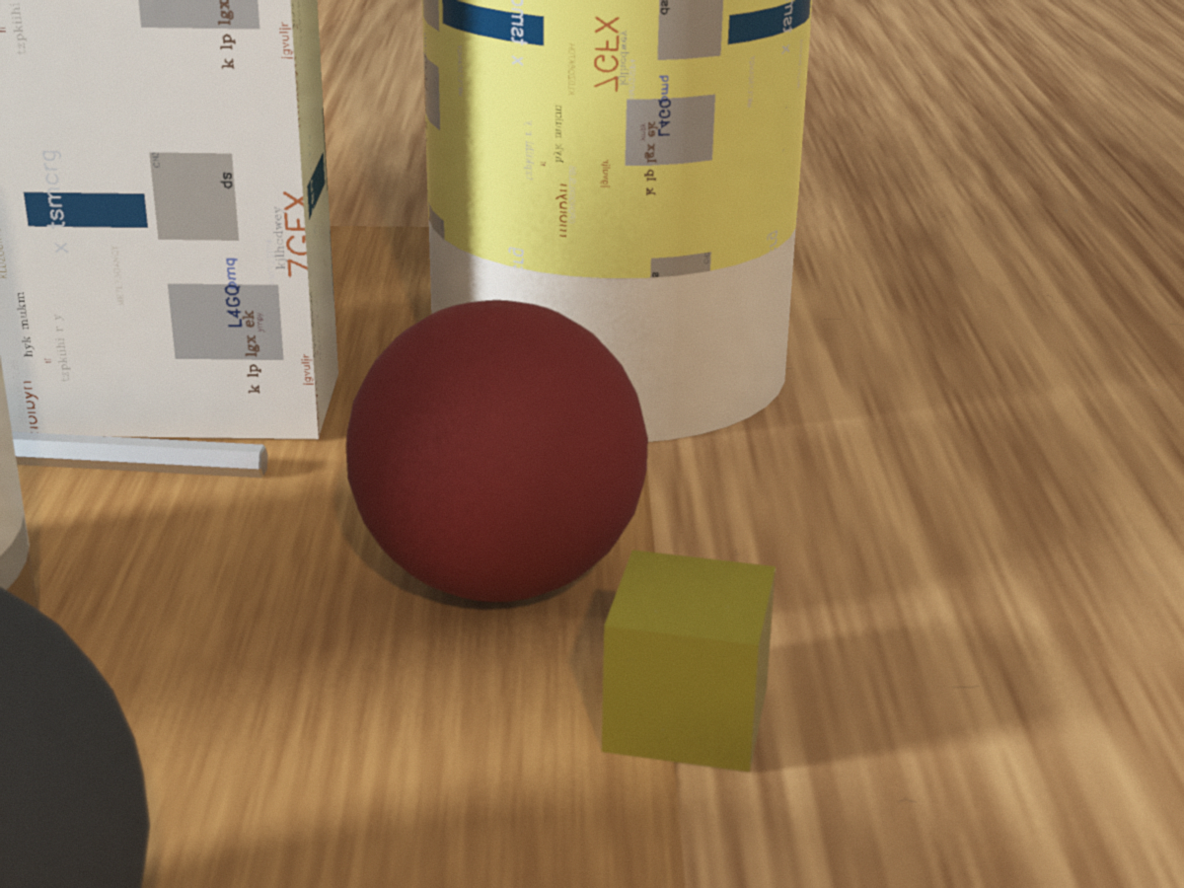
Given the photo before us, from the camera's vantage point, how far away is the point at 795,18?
370mm

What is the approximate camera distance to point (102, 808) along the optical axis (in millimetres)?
202

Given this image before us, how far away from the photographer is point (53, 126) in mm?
356

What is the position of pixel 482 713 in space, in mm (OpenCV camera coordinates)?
(-19, 47, 297)

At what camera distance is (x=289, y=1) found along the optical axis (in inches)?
13.59

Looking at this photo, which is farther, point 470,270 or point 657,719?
point 470,270

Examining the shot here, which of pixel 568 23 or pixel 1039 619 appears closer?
pixel 1039 619

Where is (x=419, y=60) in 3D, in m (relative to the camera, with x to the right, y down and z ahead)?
(-0.070, -0.156, 0.700)

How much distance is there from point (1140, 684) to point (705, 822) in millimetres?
90

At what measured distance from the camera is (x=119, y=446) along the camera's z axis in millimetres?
373

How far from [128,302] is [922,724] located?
7.59 inches

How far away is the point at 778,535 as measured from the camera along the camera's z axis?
35.5cm

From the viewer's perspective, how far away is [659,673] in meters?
0.279

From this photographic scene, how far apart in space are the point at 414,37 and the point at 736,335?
39.0 cm

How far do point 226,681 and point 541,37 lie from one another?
145 millimetres

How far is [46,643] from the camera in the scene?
0.208 meters
